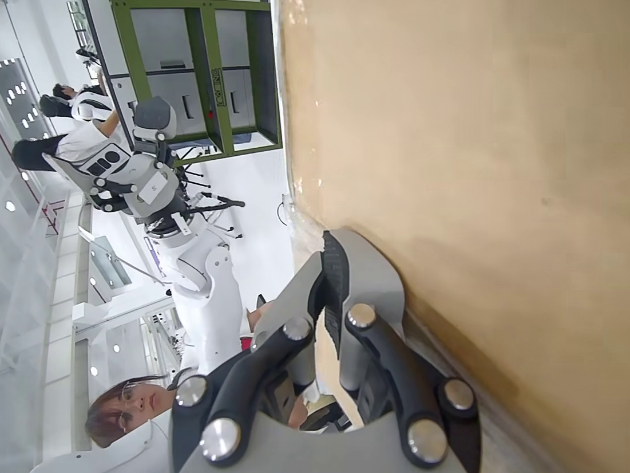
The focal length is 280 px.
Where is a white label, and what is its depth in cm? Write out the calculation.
Location: (159, 181)
Opposite edges: (142, 200), (164, 175)
Size in the image = sqrt((164 - 142)^2 + (200 - 175)^2) = 33 px
Actual size: about 3.8 cm
Distance from the camera = focal length * actual size / size in the image = 280 * 3.8 / 33 = 32.2 cm
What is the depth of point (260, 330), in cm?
8.9
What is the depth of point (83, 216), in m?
5.028
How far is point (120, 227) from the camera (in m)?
4.912
